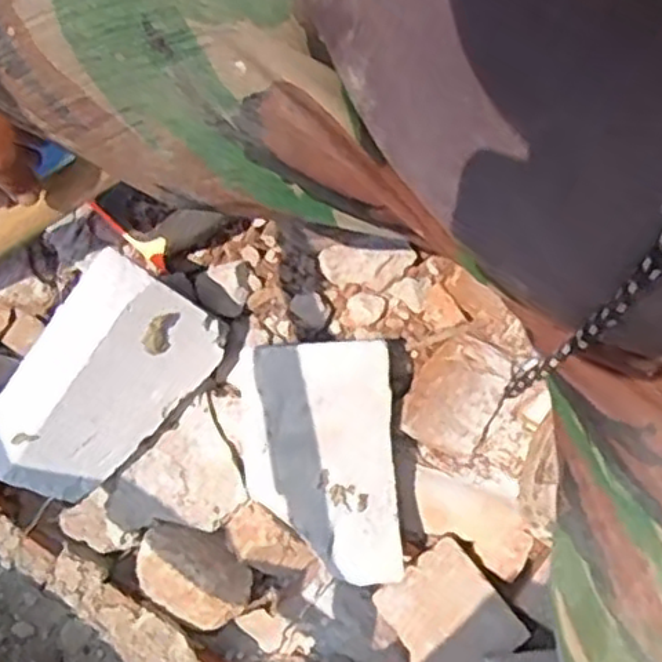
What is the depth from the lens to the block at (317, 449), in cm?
71.1
